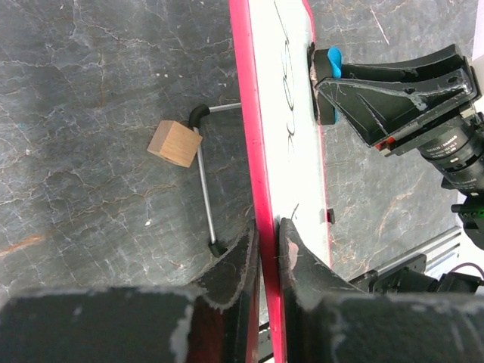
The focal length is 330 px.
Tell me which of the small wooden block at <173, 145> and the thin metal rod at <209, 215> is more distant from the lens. The thin metal rod
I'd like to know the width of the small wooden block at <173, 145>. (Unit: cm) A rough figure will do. ~4 centimeters
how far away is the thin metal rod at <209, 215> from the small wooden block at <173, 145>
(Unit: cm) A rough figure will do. ~9 centimeters
